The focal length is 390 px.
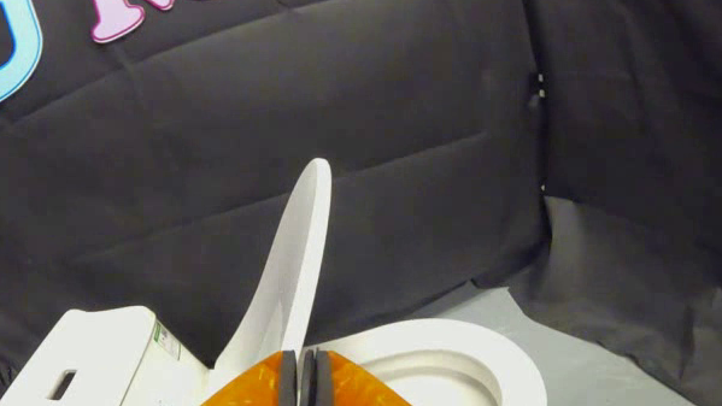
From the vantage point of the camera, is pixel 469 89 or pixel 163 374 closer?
pixel 163 374

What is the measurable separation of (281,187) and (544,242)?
72.2 centimetres

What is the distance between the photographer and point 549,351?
76.1 cm

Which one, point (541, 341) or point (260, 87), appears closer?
point (260, 87)

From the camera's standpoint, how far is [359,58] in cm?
65.0

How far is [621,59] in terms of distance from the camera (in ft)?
1.851

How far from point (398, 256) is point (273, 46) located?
0.546 m

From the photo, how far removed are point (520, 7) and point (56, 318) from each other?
137.4 centimetres

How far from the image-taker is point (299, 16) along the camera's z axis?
1.968 feet

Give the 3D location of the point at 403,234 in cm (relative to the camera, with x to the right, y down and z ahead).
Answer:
(9.0, 7.5, 82.5)

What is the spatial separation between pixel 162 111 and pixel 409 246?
1.918 ft

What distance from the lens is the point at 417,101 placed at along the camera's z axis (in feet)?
2.313

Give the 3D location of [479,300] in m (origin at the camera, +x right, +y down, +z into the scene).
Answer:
(0.323, 0.297, 1.003)

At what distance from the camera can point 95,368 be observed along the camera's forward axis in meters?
0.334

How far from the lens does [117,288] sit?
74.9cm

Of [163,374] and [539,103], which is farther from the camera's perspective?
[539,103]

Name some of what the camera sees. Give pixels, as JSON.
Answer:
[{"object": "raised white plastic toilet lid", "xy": [292, 271]}]

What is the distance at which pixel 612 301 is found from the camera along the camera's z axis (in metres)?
0.761
